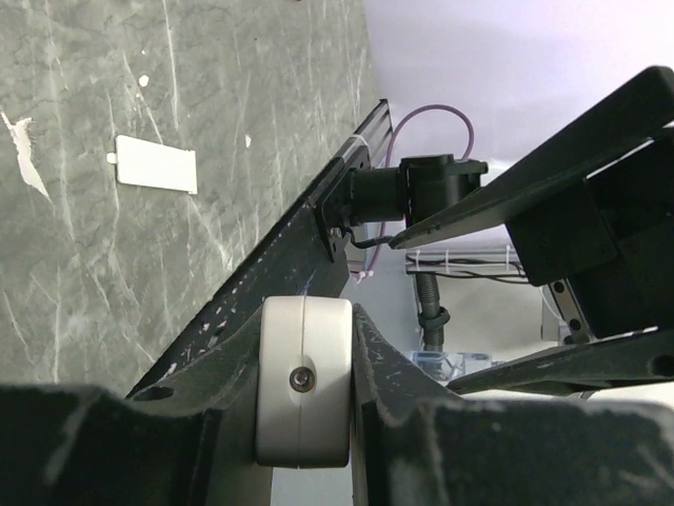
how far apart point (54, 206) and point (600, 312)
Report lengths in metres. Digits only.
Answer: 0.253
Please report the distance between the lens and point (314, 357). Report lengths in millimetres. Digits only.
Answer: 99
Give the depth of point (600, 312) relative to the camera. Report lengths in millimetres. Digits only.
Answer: 215
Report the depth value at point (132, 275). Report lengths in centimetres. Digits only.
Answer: 23.3
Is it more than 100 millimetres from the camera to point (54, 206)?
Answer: yes
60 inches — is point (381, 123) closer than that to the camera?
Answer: yes
